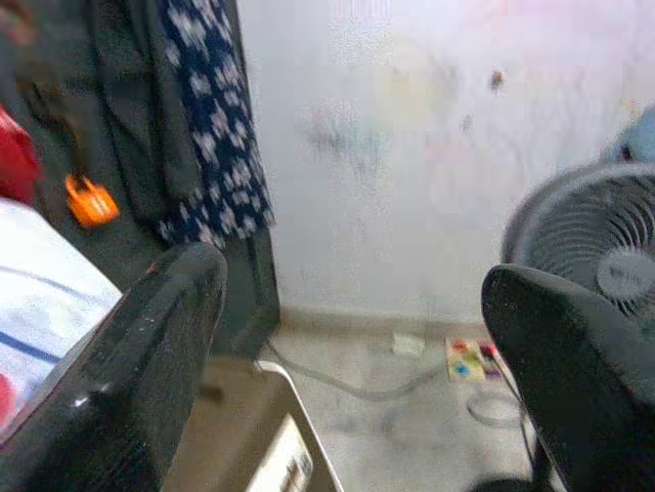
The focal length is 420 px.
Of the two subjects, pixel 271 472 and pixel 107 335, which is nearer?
pixel 107 335

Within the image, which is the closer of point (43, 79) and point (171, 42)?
point (43, 79)

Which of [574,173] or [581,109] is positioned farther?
[581,109]

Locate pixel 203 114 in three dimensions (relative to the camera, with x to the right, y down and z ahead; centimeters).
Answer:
(-30.2, -30.7, 97.6)

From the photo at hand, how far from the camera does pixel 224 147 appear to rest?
1.046 meters

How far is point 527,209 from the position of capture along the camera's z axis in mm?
541

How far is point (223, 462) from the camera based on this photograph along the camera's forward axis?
0.264 m

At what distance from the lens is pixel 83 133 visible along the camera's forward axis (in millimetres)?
697

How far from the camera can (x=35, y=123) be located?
0.640 m

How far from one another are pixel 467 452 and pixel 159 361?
3.820ft

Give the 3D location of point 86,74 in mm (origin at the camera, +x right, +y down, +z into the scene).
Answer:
(-433, -301, 731)

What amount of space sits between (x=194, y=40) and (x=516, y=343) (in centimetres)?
102.0

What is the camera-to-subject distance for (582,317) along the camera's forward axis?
69 millimetres

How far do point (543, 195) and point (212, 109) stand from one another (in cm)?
77.6

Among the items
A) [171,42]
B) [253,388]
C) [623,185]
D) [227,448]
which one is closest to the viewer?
[227,448]

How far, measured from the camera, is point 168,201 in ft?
2.809

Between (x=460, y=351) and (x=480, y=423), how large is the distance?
0.300 metres

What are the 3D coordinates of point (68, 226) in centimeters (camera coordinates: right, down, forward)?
(-44.4, -3.2, 69.8)

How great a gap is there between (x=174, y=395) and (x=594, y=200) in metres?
0.570

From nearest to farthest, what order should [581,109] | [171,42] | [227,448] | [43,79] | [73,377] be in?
[73,377] < [227,448] < [43,79] < [171,42] < [581,109]

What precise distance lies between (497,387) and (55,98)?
1.282 meters

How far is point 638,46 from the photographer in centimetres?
106.5

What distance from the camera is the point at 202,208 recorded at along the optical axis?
3.200ft
